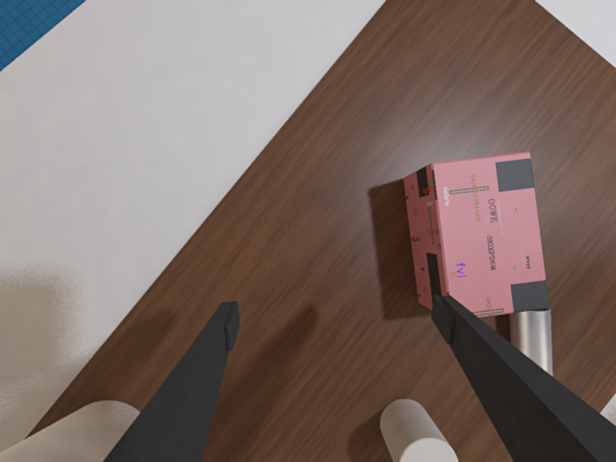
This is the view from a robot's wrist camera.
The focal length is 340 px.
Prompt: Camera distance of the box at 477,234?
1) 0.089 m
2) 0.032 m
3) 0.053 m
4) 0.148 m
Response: 4) 0.148 m

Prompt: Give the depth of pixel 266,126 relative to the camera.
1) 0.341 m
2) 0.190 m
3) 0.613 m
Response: 2) 0.190 m

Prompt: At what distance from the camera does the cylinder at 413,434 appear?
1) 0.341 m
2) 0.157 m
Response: 2) 0.157 m

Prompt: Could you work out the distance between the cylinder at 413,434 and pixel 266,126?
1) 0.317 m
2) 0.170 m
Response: 2) 0.170 m

